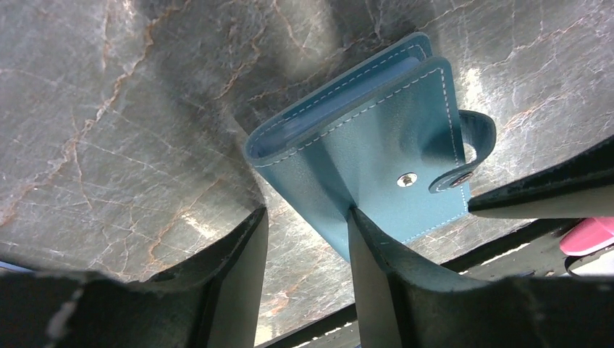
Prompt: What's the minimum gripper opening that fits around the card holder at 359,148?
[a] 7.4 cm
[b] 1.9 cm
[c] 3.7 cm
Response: a

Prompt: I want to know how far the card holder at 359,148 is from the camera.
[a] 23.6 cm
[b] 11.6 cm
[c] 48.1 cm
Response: b

